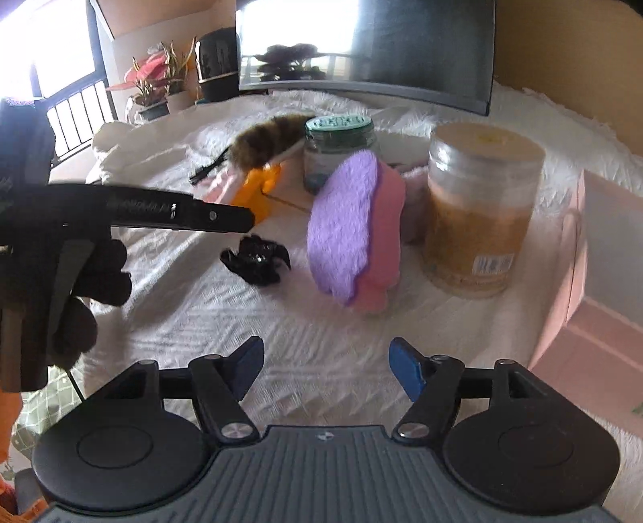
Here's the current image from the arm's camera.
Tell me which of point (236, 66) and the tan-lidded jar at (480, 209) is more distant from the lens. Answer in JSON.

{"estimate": "point (236, 66)"}

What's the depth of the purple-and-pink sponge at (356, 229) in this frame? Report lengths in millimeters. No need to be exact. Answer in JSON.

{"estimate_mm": 171}

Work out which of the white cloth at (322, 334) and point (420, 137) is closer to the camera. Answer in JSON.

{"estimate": "white cloth at (322, 334)"}

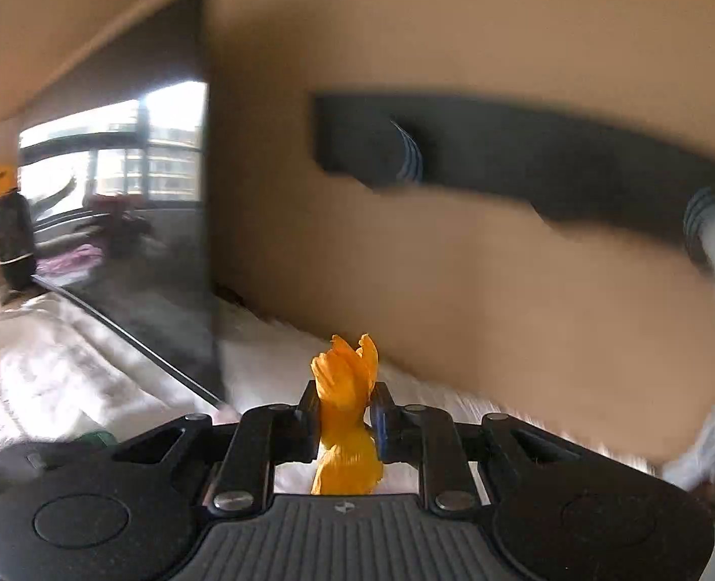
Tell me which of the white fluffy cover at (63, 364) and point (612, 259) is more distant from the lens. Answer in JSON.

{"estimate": "white fluffy cover at (63, 364)"}

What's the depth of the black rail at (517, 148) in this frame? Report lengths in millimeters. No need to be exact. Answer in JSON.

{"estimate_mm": 261}

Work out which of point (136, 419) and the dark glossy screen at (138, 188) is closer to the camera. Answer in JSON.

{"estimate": "dark glossy screen at (138, 188)"}

